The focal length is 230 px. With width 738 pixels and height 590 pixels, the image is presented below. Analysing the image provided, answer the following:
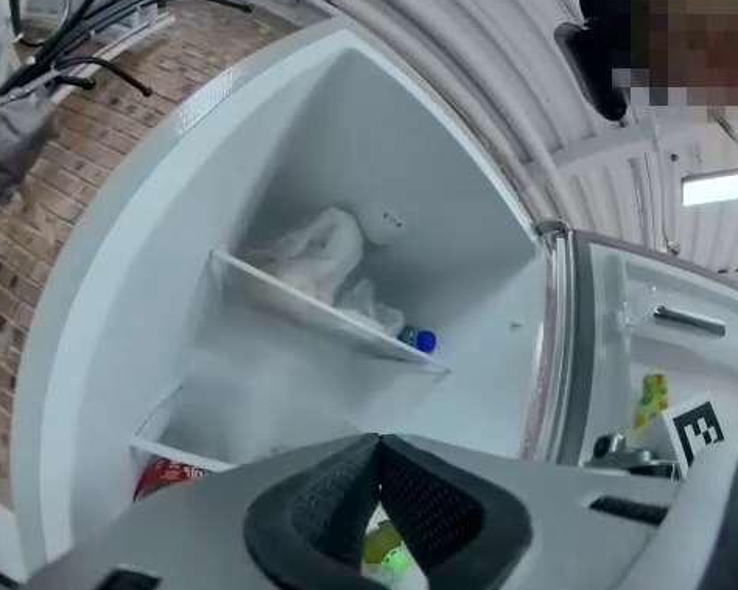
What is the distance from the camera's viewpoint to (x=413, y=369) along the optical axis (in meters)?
0.48

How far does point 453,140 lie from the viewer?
0.862 feet

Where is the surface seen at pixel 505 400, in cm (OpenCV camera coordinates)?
(20.6, 15.7, 30.0)

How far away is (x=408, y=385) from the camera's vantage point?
0.47 metres

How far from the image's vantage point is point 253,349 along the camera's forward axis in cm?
48.0

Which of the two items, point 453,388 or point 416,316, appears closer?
point 453,388

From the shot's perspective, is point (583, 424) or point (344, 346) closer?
point (583, 424)

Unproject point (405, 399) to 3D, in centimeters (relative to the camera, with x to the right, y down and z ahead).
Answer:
(7.5, 21.6, 45.4)

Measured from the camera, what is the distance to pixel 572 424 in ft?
0.69

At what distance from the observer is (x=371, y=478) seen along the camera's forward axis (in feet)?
0.28

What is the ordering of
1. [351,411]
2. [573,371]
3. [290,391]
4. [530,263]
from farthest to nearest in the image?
[351,411]
[290,391]
[530,263]
[573,371]

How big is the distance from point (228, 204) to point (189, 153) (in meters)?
0.11

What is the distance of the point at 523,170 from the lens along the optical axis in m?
1.23

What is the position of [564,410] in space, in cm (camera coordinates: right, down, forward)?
(25.3, 14.3, 22.5)

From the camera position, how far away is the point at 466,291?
45.8 cm

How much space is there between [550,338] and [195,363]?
63.9cm

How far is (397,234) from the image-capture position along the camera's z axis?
0.45 meters

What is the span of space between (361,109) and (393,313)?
323 millimetres

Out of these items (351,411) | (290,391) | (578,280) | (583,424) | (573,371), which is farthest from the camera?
(351,411)

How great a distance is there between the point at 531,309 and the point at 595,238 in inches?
6.71

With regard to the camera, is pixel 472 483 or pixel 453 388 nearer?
pixel 472 483

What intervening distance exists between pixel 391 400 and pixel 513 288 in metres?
0.34

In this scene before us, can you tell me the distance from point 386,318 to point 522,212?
29.6 centimetres
